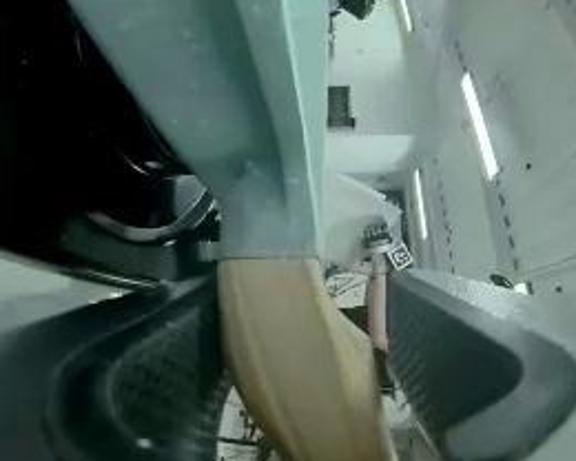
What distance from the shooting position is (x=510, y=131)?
10.027ft

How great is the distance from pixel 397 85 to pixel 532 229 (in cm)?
265.8

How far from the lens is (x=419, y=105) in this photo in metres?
4.383

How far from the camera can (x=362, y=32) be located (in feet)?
13.568

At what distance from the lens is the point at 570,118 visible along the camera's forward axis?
6.860ft

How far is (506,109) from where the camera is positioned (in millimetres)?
3030

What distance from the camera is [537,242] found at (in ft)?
9.852

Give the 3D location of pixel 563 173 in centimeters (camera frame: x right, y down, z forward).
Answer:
(236.6, -32.1, 237.7)

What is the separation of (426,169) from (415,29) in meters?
2.200

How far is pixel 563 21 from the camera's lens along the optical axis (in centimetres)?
167.3

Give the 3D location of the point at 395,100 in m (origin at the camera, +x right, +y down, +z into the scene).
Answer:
(1.562, -1.798, 4.398)

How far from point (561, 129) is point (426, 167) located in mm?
2789

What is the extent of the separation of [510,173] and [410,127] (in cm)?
170.4

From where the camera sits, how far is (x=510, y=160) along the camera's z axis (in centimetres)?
318.2

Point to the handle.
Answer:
[313, 419]
